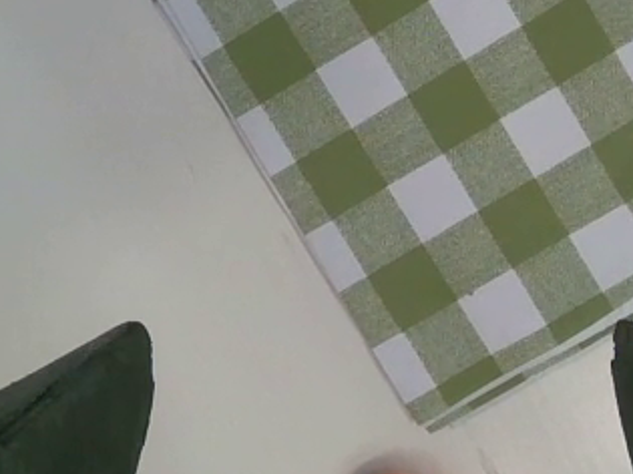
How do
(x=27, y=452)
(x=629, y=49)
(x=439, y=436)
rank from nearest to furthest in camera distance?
(x=27, y=452)
(x=629, y=49)
(x=439, y=436)

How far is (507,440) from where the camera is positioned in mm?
297

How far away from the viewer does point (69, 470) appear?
11.4cm

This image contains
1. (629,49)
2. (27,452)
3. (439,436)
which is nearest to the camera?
(27,452)

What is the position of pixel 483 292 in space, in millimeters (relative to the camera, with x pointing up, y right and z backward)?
(-21, 63, -292)

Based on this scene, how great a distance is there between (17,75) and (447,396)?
20.5cm

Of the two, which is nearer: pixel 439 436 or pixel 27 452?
pixel 27 452

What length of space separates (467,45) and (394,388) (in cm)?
13.2

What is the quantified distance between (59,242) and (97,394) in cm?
20.1

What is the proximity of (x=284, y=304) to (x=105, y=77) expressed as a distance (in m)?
0.11

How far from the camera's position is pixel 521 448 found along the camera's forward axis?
297 mm

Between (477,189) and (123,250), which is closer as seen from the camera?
(477,189)

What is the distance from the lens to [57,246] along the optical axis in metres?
0.31

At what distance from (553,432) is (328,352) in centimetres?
9.2

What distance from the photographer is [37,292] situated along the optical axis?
317mm

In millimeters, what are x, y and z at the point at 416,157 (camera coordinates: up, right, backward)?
(30, 38, -290)

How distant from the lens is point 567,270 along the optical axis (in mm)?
287

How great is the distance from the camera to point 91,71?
304mm

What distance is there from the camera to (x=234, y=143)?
300 mm

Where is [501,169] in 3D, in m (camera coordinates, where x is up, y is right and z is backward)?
(0.025, 0.069, -0.286)

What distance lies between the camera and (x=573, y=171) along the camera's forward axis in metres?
0.28

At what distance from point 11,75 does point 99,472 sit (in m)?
0.22

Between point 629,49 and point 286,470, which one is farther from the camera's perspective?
point 286,470
